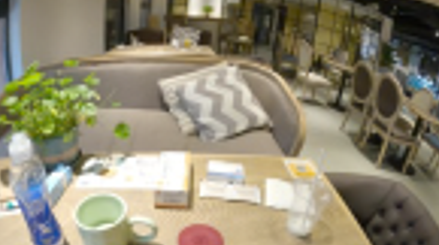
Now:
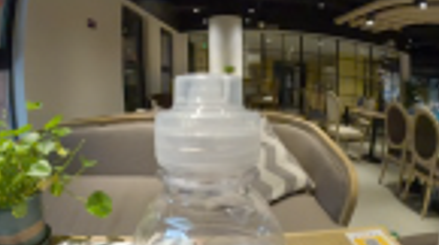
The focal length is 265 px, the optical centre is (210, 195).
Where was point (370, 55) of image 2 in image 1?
[352, 13]
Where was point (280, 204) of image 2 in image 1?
[242, 136]
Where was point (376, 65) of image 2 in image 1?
[357, 22]
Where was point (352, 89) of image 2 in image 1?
[329, 39]
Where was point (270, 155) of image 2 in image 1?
[238, 98]
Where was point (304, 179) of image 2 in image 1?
[263, 119]
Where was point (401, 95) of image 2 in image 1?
[378, 53]
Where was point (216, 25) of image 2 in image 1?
out of view
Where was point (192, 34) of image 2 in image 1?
out of view
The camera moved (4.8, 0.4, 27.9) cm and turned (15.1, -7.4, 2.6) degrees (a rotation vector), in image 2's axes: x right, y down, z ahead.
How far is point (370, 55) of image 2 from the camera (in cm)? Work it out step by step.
Same point in image 1: (352, 13)
Lens distortion: too large to triangulate
Depth ≈ 481.9 cm
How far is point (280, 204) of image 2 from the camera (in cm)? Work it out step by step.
Same point in image 1: (242, 136)
Lens distortion: small
Without the rotation = (242, 136) rotated by (-15.1, 7.4, -2.6) degrees = (275, 204)
Parallax in x = 275 - 280 = -5 px, too small to triangulate
Depth ≈ 108.8 cm
